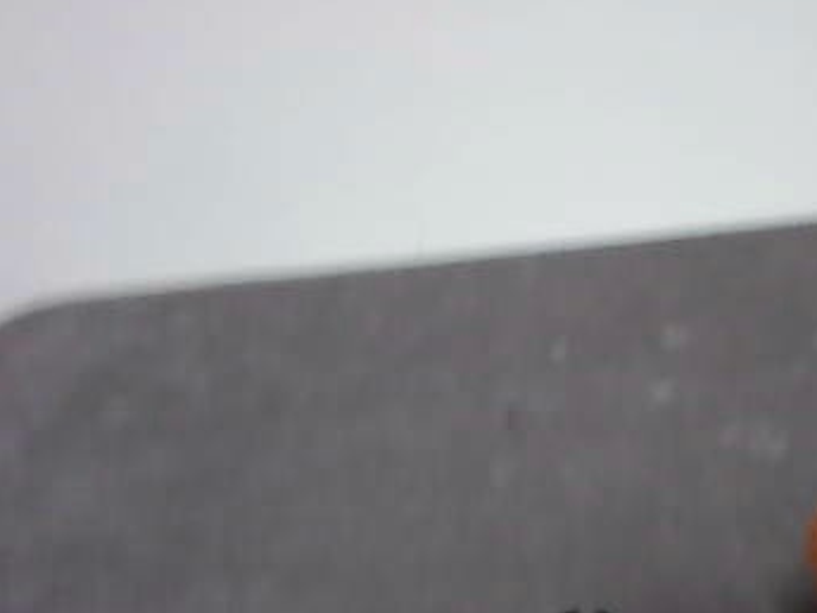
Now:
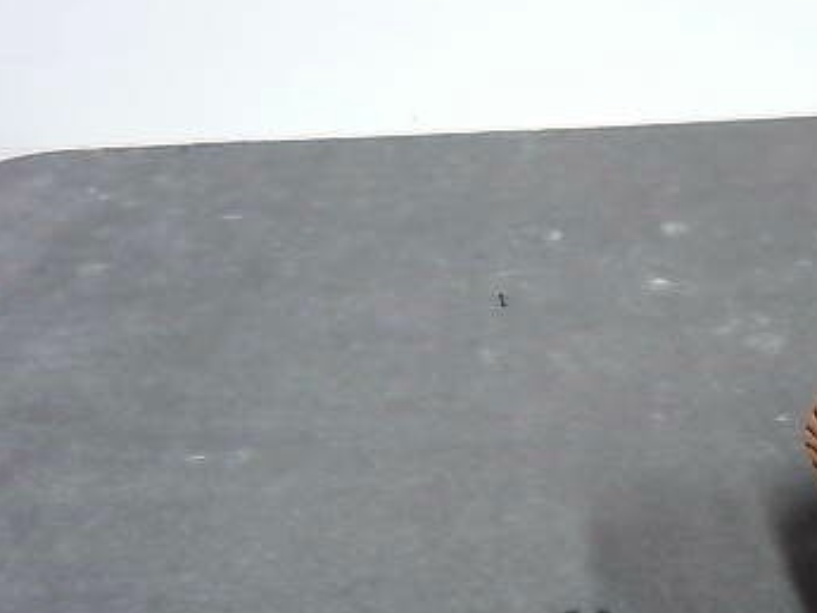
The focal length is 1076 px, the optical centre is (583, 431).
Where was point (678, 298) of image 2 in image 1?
[681, 407]
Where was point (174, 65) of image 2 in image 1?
[191, 207]
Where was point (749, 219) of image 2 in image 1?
[747, 325]
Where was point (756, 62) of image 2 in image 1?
[745, 173]
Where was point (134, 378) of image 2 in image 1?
[159, 514]
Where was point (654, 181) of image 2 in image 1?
[653, 292]
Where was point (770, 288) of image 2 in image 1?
[770, 392]
